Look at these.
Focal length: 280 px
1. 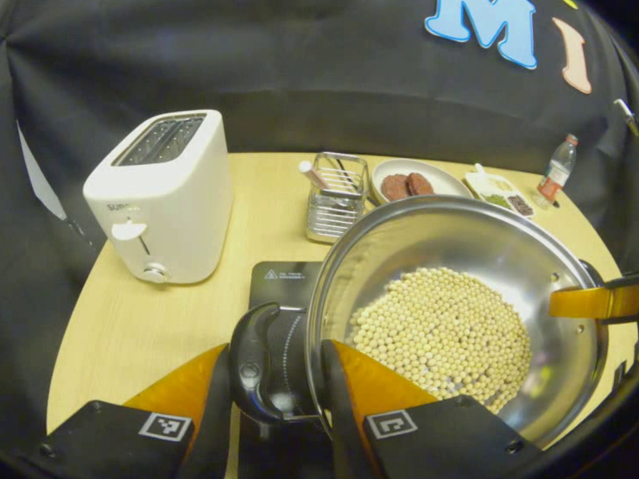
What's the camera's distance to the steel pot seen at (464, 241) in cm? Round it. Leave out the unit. 26
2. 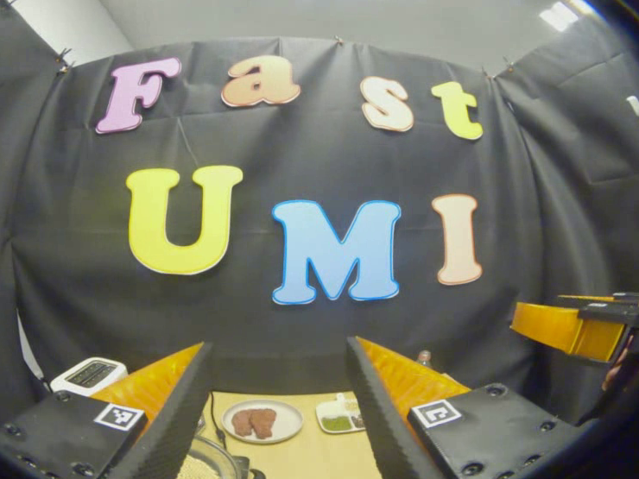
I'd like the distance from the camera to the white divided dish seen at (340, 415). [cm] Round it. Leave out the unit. 65
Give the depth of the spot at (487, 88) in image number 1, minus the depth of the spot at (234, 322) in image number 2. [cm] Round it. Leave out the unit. -26
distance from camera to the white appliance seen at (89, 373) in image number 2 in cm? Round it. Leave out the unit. 46
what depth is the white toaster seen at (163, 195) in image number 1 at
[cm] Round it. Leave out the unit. 23
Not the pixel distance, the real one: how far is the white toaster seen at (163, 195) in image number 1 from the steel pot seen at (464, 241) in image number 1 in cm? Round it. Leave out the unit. 31
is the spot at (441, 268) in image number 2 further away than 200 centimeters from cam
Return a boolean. false
